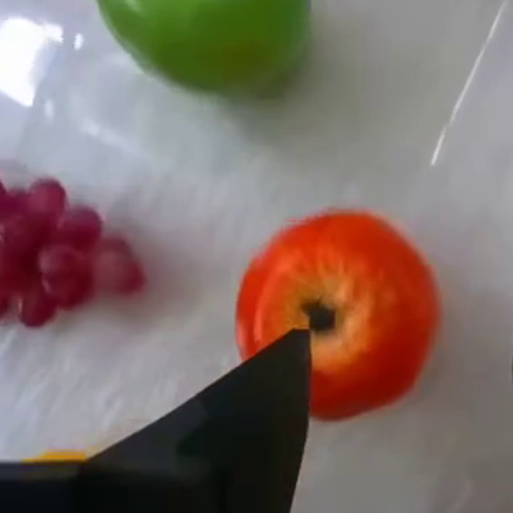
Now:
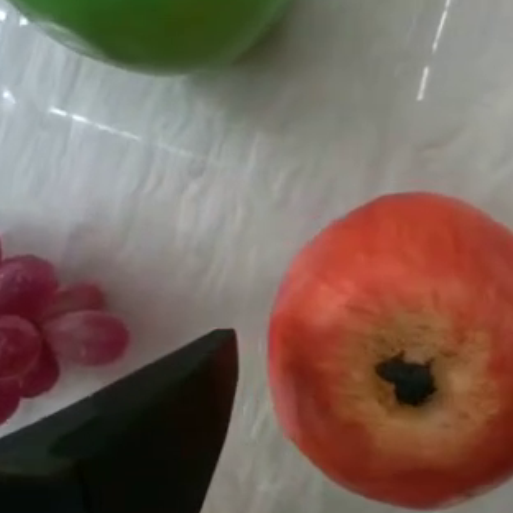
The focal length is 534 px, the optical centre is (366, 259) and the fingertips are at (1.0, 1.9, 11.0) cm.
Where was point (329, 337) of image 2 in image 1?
[278, 282]
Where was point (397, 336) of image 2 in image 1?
[319, 289]
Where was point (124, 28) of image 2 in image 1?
[178, 58]
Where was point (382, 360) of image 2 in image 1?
[306, 302]
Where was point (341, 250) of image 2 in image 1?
[298, 234]
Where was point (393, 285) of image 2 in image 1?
[324, 259]
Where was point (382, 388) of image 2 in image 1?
[302, 318]
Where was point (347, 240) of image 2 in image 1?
[303, 230]
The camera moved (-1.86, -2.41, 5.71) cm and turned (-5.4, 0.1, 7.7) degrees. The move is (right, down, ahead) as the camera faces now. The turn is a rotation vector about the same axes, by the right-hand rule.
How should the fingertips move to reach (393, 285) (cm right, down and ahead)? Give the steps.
Match in image 1: (324, 259)
Lens distortion: small
With the camera's turn undone = (324, 259) rotated by (5.4, -0.1, -7.7) degrees = (320, 214)
Shift in x = 320 - 393 = -73 px
Pixels from centre = 320 - 366 = -46 px
Depth = (focal length · move right - pixels from centre · move ahead) / shift = (534 · (-1.86) - (-46) · 5.71) / (-73) = (-993.24 - (-262.66)) / (-73) = -730.58 / (-73) = 10.0 cm
Right of the camera = (x - centre x) · depth / focal length = (393 - 366) · 10.0 / 534 = 0.5 cm
Down from the camera = (y - centre y) · depth / focal length = (285 - 259) · 10.0 / 534 = 0.5 cm
Offset = (right, down, depth) - fingertips = (0.5, 0.5, 10.0) - (1.0, 1.9, 11.0) = (-0.5, -1.4, -1.0) cm
Would closing now pinch that exact spot? maybe
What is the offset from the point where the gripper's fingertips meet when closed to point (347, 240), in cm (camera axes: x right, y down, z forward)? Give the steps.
Match in image 1: (303, 230)
Lens distortion: small
With the camera's turn undone = (303, 230) rotated by (5.4, -0.1, -7.7) degrees = (295, 188)
Shift in x = 295 - 347 = -52 px
Pixels from centre = 295 - 366 = -71 px
Depth = (focal length · move right - pixels from centre · move ahead) / shift = (534 · (-1.86) - (-71) · 5.71) / (-52) = (-993.24 - (-405.41)) / (-52) = -587.83 / (-52) = 11.3 cm
Right of the camera = (x - centre x) · depth / focal length = (347 - 366) · 11.3 / 534 = -0.4 cm
Down from the camera = (y - centre y) · depth / focal length = (240 - 259) · 11.3 / 534 = -0.4 cm
Offset = (right, down, depth) - fingertips = (-0.4, -0.4, 11.3) - (1.0, 1.9, 11.0) = (-1.4, -2.3, 0.3) cm
Would closing now pinch that exact spot? no
